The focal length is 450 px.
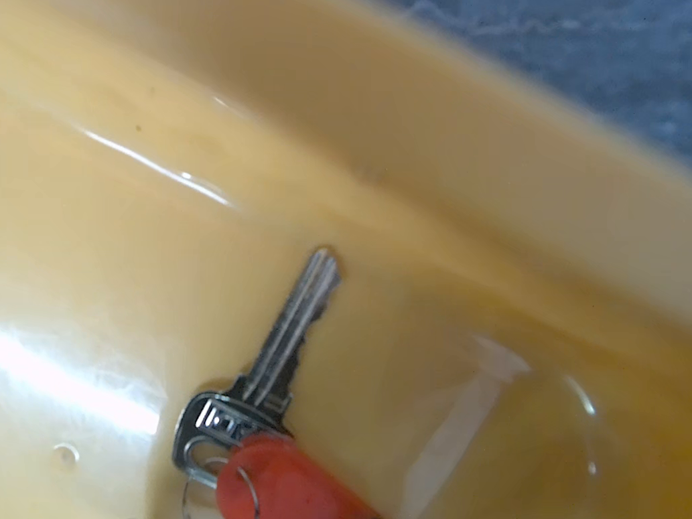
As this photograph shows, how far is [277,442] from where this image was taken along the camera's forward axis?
0.301ft

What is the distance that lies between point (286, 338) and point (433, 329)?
0.093 feet

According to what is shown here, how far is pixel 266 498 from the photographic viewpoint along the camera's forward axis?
0.297 feet

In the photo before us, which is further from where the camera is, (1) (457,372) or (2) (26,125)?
(1) (457,372)

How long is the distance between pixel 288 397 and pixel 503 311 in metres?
0.044

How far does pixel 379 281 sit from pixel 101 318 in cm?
5.6

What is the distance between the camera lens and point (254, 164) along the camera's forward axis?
0.081 metres

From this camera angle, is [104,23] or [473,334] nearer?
[104,23]

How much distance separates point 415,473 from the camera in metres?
0.099

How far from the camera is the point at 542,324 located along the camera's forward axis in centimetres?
9.6

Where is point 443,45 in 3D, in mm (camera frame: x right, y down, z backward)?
(16, -35, -85)

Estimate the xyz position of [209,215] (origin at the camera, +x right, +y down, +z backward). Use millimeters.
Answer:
(-26, -8, -82)

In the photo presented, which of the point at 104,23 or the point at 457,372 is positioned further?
the point at 457,372

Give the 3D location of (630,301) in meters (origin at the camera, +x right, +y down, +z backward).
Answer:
(0.052, 0.008, -0.098)

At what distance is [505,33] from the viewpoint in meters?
0.086

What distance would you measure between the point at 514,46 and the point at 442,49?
12 millimetres

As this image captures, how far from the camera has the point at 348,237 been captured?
0.283 feet

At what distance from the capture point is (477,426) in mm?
98

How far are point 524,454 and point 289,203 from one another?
6.8 cm

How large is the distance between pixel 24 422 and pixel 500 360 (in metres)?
0.100

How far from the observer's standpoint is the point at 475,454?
9.9cm
